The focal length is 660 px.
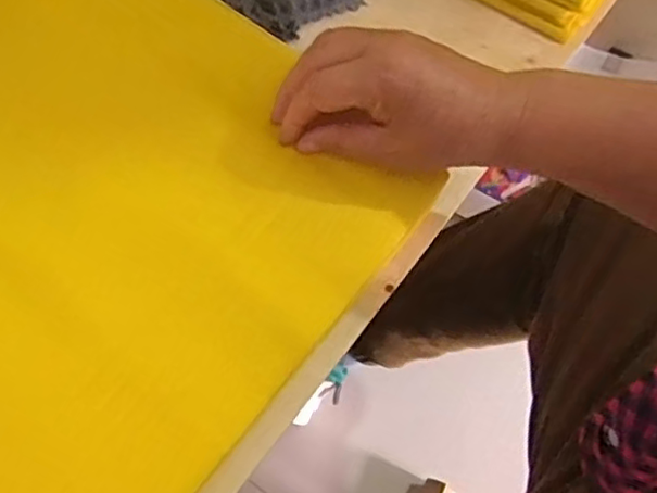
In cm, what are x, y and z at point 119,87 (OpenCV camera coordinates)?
(-12.8, -9.5, 38.8)

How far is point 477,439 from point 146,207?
54.7 centimetres

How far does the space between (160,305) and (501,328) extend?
0.413m

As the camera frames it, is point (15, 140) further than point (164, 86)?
No

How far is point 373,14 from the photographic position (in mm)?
521

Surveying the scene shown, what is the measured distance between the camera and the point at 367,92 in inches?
13.85

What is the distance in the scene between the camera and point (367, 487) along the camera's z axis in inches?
30.12

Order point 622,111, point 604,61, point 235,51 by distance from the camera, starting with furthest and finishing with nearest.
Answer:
point 604,61 > point 235,51 > point 622,111

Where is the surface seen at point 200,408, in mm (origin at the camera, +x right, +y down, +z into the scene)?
(-65, 82, 317)

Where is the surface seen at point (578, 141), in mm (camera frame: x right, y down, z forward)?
(120, -50, 363)

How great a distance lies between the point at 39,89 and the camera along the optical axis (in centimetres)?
37.4

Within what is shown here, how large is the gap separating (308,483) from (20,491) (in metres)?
0.509

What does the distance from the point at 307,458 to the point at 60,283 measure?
507 millimetres

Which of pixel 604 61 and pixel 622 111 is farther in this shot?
pixel 604 61

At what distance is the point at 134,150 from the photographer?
0.370m

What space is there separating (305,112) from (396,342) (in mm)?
368

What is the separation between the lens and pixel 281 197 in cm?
37.3

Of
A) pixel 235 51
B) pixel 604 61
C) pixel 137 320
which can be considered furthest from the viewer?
pixel 604 61

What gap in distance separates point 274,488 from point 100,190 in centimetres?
49.7

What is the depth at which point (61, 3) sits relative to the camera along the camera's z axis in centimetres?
39.9

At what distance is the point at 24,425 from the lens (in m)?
0.293

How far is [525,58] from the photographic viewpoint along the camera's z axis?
0.525 meters
